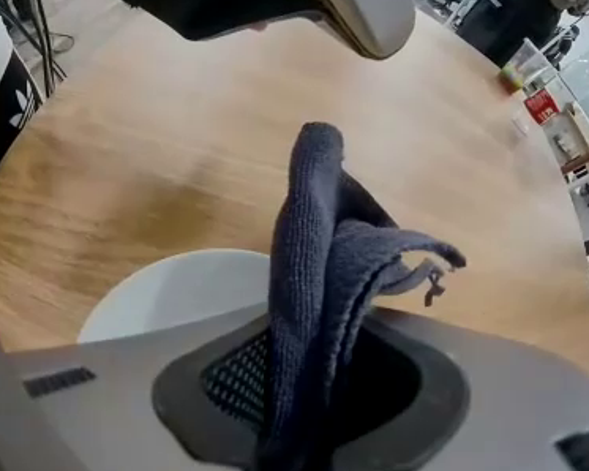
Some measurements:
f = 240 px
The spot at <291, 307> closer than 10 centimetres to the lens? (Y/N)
Y
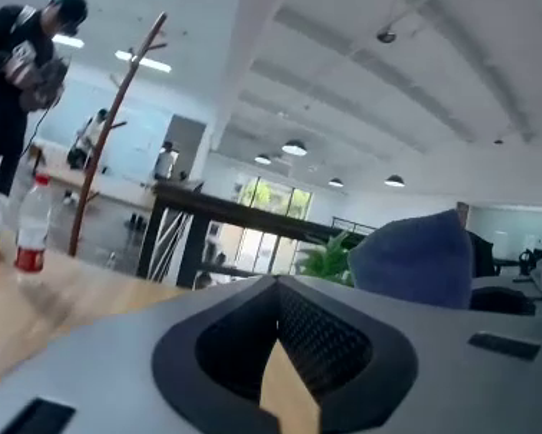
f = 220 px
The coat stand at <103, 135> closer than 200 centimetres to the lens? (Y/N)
Y
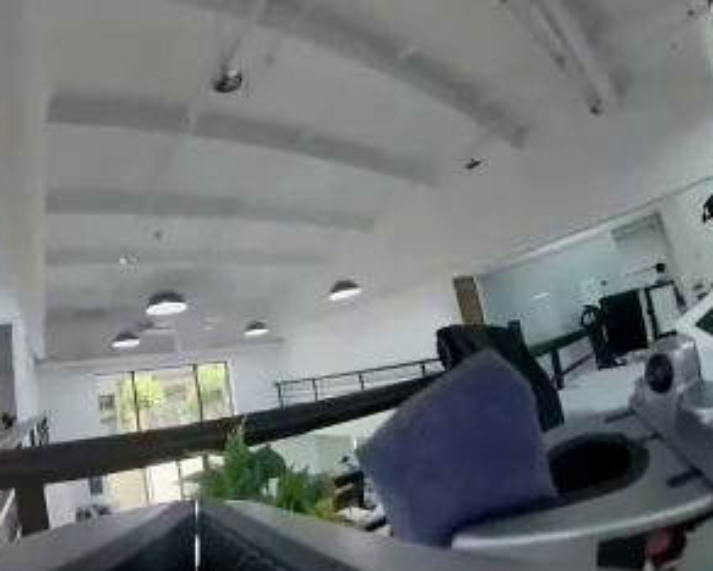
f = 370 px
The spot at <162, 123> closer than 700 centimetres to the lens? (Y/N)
Y
